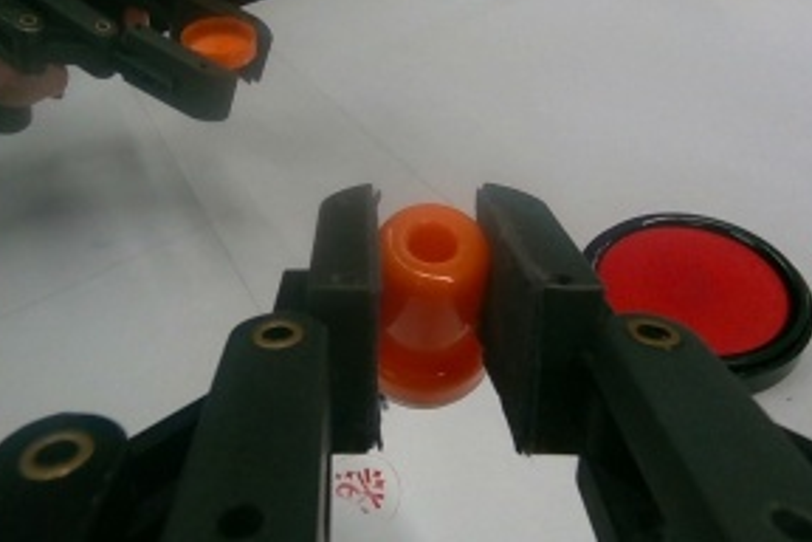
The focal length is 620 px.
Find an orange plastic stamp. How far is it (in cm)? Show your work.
Position in the image: (435, 252)
Edges: (432, 405), (436, 205)
Size in the image = sqrt((436 - 432)^2 + (405 - 205)^2) = 200 px
True size ≈ 3.0 cm
Distance = focal length * true size / size in the image = 620 * 3.0 / 200 = 9.3 cm
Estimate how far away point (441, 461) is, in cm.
17.8
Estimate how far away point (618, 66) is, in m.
0.33
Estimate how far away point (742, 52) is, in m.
0.32
